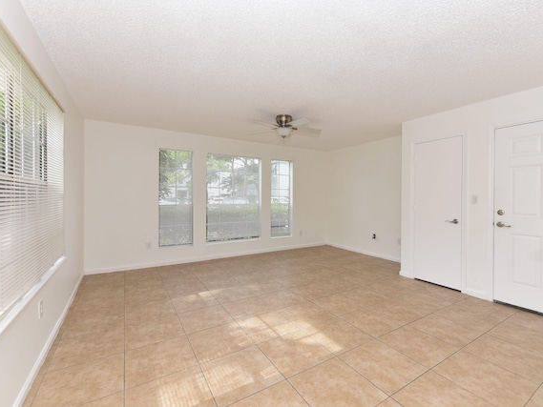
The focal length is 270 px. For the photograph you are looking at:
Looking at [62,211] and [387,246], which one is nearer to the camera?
[62,211]

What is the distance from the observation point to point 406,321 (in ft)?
8.55

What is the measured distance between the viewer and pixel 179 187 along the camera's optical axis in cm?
501

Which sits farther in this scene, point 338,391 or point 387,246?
point 387,246

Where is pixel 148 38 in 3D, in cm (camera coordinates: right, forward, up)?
(-93, 206, 125)

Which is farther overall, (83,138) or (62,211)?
(83,138)

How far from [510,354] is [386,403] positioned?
4.24 feet

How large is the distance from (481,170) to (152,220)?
4993 mm

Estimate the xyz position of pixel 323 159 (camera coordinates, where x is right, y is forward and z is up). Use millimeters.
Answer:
(1348, 6682, 1116)

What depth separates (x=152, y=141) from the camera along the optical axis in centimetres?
472

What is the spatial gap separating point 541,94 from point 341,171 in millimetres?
3851

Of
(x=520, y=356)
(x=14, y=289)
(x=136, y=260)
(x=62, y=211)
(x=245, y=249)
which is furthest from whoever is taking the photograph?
(x=245, y=249)

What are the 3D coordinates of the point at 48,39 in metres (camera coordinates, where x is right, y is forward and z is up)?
(-1.70, 2.11, 1.25)

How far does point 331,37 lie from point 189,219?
403cm

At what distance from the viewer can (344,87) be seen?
282 cm

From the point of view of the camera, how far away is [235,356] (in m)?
2.12

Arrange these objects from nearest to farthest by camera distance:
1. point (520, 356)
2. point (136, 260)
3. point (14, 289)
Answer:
point (14, 289) < point (520, 356) < point (136, 260)

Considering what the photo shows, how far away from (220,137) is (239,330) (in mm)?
3782

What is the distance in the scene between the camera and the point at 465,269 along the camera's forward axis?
10.8 ft

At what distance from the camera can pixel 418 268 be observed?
3.87 m

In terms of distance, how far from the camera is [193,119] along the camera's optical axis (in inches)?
163

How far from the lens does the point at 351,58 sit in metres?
2.24

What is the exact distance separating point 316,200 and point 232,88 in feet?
13.7
